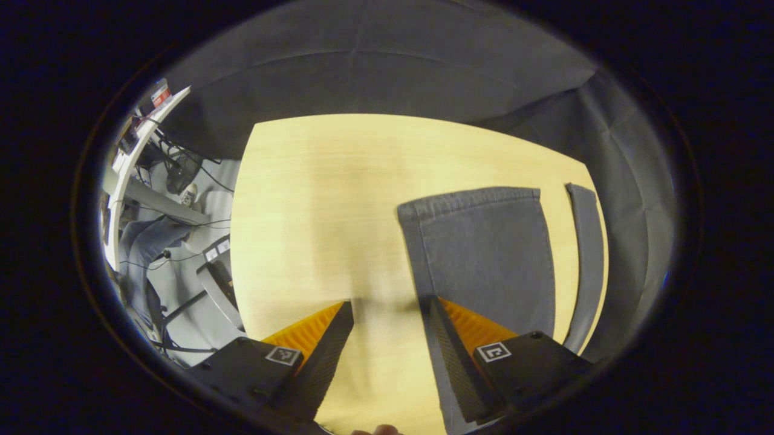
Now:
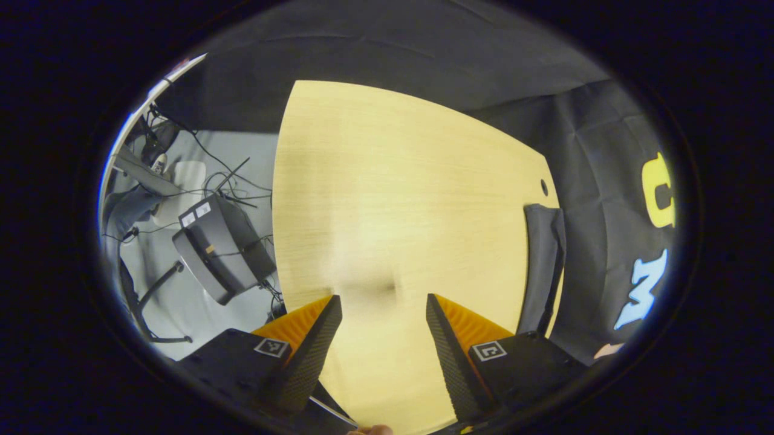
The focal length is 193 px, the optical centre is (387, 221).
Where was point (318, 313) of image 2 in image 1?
on the gripper
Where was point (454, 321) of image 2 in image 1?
on the gripper
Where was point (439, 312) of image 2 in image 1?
on the gripper
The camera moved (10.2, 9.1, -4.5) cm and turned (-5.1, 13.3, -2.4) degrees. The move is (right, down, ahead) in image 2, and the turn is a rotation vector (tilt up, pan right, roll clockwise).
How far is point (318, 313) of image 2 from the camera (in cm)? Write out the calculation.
Same point in image 1: it moves with the camera, so can't triangulate
Depth ≈ 10.6 cm
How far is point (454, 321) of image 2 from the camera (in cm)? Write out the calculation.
Same point in image 1: it moves with the camera, so can't triangulate
Depth ≈ 9.8 cm
